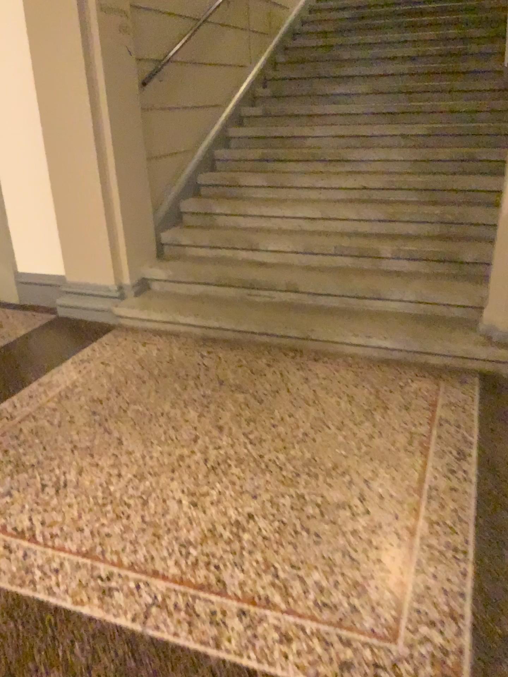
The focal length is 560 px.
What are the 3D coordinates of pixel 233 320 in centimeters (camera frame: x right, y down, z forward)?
(-12, -7, 337)

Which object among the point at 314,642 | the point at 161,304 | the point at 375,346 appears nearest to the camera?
the point at 314,642

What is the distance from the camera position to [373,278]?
347 cm

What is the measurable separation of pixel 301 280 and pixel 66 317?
1607 mm

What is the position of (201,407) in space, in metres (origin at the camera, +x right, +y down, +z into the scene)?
(-0.25, 0.36, 2.70)

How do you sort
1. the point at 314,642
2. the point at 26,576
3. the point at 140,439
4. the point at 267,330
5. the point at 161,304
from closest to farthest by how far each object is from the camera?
the point at 314,642 → the point at 26,576 → the point at 140,439 → the point at 267,330 → the point at 161,304

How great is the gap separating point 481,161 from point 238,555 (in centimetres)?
346

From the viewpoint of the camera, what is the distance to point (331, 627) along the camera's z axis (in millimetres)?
1556

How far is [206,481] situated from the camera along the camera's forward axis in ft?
7.13

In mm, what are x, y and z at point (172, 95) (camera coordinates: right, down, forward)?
(-570, -1662, 3979)

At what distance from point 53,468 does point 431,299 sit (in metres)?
2.20

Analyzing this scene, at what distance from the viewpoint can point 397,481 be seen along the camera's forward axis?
213 cm

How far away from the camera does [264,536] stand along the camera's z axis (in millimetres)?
1890

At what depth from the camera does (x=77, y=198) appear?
3512 mm

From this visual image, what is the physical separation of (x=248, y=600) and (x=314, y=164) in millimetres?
3443

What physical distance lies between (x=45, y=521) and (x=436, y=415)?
1685mm

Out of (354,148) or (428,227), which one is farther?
(354,148)

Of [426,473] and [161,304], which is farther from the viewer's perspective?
[161,304]

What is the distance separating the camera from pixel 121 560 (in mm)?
1812

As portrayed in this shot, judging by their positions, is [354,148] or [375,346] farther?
[354,148]

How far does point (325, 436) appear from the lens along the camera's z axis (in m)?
2.43

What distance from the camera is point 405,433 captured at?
7.95ft

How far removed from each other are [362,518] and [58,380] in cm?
180
